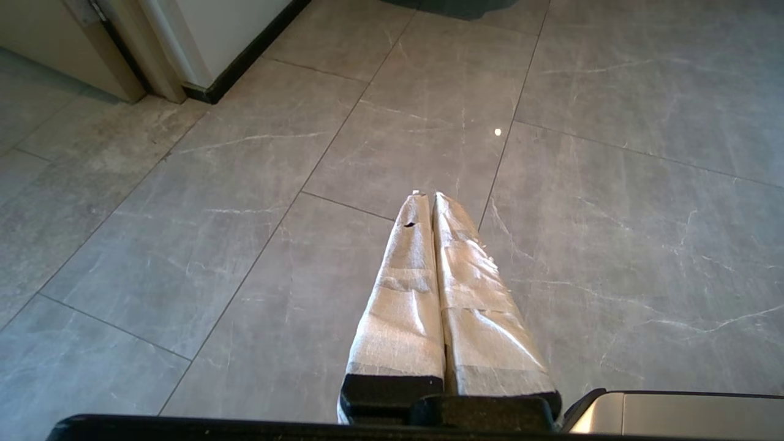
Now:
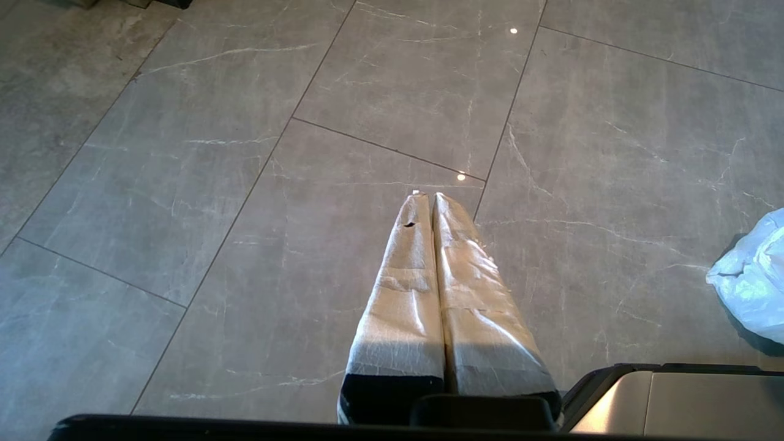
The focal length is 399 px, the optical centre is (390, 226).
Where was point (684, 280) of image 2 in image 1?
[660, 334]
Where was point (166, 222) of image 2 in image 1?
[180, 281]
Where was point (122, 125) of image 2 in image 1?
[149, 196]
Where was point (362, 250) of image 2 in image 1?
[360, 306]
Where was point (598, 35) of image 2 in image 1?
[564, 128]
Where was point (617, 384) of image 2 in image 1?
[594, 405]
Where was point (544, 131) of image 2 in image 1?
[522, 204]
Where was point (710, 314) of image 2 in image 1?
[688, 367]
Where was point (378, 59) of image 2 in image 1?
[377, 145]
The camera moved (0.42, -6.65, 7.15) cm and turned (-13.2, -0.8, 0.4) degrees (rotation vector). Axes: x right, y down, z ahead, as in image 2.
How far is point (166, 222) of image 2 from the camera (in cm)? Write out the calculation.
Match in image 1: (180, 281)
Lens distortion: small
Corrected for the turn = (180, 281) rotated by (13.2, 0.8, -0.4) degrees = (188, 190)
Disparity in y = 190 - 222 = -32 px
Pixels from centre = 190 - 226 = -36 px
Depth = (focal length × move down - pixels from centre × move ahead) / disparity = (399 × (-6.65) - (-36) × 7.15) / (-32) = (-2653.35 - (-257.4)) / (-32) = -2395.95 / (-32) = 74.9 cm
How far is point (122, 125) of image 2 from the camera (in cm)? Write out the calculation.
Match in image 1: (149, 196)
Lens distortion: small
Corrected for the turn = (149, 196) rotated by (13.2, 0.8, -0.4) degrees = (145, 103)
Disparity in x = 145 - 122 = 23 px
Pixels from centre = 145 - 390 = -245 px
Depth = (focal length × move right - pixels from centre × move ahead) / disparity = (399 × 0.42 - (-245) × 7.15) / 23 = (167.58 - (-1751.75)) / 23 = 1919.33 / 23 = 83.4 cm
